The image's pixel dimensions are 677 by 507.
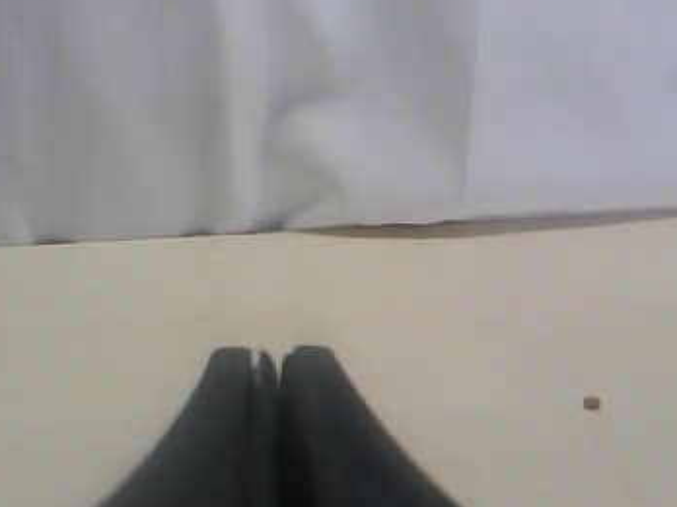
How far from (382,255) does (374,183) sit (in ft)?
0.168

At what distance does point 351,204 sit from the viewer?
676mm

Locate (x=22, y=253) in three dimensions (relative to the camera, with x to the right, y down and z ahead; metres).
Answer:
(-0.223, 0.000, 0.665)

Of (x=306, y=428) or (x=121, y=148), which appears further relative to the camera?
(x=121, y=148)

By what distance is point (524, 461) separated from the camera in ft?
1.525

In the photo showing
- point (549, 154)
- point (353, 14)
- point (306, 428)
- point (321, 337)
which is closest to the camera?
point (306, 428)

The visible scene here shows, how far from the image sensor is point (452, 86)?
645 mm

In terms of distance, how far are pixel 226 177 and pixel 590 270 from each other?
25.3 centimetres

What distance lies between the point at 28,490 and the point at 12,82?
29.5 centimetres

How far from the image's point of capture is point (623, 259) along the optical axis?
65.7 cm

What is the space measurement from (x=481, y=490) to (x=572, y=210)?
30.8 cm

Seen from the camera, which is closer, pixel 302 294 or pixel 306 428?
pixel 306 428

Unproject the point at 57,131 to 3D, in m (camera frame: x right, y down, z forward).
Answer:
(-0.191, -0.083, 0.639)

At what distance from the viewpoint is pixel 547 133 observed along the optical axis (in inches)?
26.44

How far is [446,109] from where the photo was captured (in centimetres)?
65.2

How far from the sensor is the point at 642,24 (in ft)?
2.154

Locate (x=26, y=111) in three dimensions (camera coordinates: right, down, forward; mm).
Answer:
(-210, -95, 630)

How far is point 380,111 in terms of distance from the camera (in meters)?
0.652

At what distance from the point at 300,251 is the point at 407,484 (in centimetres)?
58.1

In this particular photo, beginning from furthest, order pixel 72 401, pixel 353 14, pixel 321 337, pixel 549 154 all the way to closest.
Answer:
pixel 549 154, pixel 353 14, pixel 321 337, pixel 72 401

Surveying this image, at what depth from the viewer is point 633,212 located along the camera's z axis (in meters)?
0.718

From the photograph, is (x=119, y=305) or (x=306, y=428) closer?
(x=306, y=428)

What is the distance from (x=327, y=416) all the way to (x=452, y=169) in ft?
1.915
